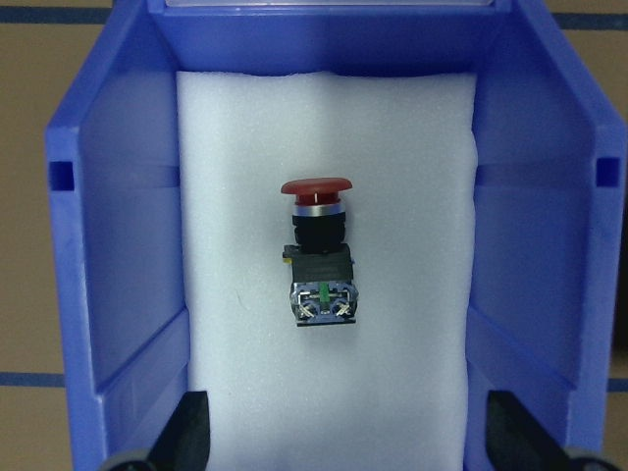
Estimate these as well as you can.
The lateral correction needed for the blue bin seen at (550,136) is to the right.
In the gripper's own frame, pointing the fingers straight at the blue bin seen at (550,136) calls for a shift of 8cm right and 10cm up.
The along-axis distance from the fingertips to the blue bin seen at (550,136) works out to 4cm.
